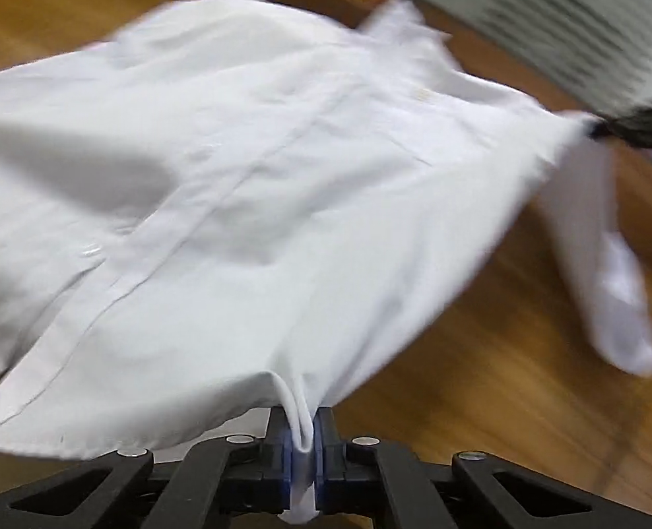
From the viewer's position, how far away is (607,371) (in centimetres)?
42.9

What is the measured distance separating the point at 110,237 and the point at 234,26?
1.010 feet

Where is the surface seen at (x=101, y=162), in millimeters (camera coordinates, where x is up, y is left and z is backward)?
(74, 158, -322)

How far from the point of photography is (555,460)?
0.336 meters

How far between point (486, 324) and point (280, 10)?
0.405 meters

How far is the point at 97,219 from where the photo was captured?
317 millimetres

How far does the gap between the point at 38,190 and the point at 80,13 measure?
39.4cm

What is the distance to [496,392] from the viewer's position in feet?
1.166

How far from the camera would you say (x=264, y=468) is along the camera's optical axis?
90 millimetres

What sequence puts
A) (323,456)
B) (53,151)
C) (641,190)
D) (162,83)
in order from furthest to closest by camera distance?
(641,190)
(162,83)
(53,151)
(323,456)

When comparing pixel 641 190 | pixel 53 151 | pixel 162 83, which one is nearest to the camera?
pixel 53 151

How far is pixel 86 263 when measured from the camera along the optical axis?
28.8 centimetres

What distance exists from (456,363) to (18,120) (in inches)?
15.38

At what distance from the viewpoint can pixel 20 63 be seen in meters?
0.437

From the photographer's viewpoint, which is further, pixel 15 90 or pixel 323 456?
pixel 15 90

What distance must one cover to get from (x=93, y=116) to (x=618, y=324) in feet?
1.586

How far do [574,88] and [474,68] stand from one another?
142 mm

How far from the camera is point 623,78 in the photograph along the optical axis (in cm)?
53.6

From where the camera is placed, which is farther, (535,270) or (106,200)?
(535,270)

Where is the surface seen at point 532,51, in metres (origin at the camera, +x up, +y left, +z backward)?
(0.287, -0.279, -0.582)

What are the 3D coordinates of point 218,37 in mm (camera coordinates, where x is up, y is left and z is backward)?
(244, 113, -483)

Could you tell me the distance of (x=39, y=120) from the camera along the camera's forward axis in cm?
33.0

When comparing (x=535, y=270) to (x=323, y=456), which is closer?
(x=323, y=456)
